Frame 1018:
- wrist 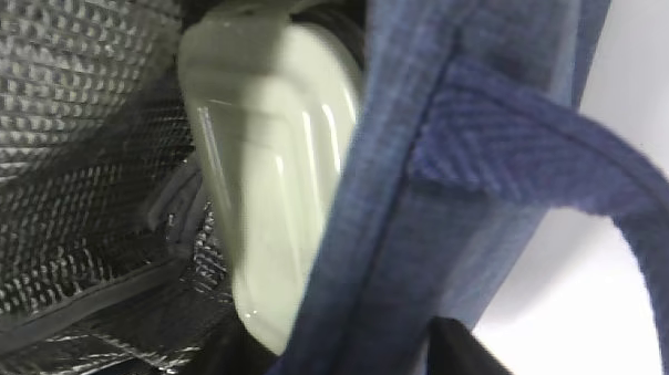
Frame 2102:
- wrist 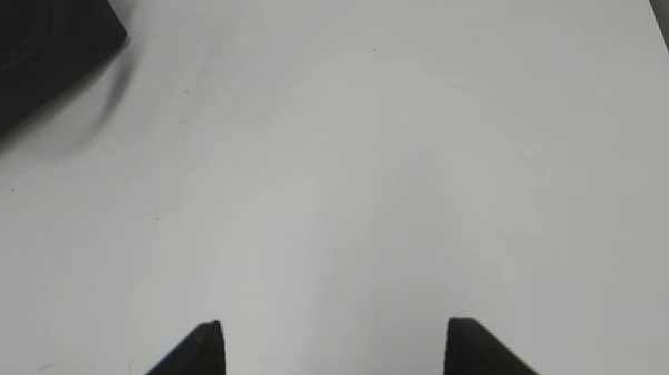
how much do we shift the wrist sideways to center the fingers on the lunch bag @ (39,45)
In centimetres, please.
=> left by 19.4
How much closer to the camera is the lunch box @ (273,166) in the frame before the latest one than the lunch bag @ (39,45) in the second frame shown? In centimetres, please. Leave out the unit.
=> 20.4
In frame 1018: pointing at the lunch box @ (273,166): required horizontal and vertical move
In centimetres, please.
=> left by 1.8 / up by 2.6
